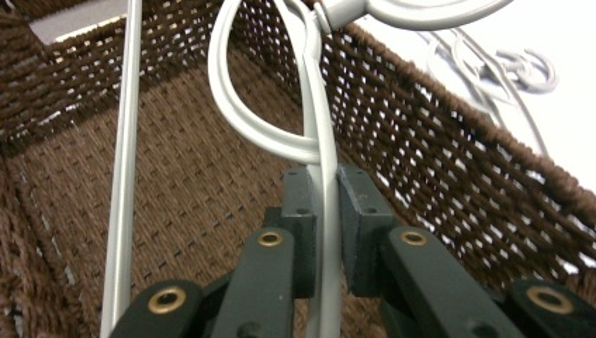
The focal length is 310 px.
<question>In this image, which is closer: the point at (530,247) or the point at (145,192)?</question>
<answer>The point at (530,247)</answer>
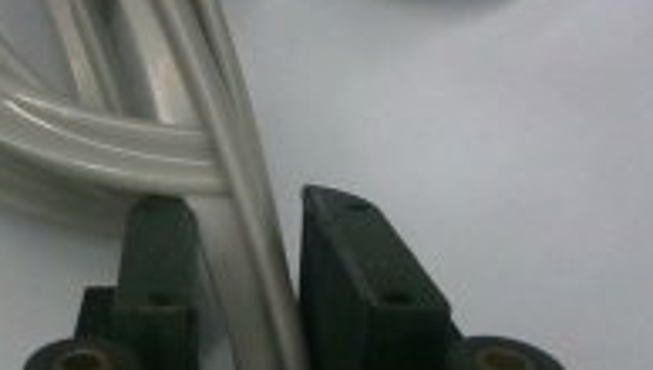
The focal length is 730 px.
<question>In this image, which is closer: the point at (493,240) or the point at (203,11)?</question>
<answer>The point at (203,11)</answer>
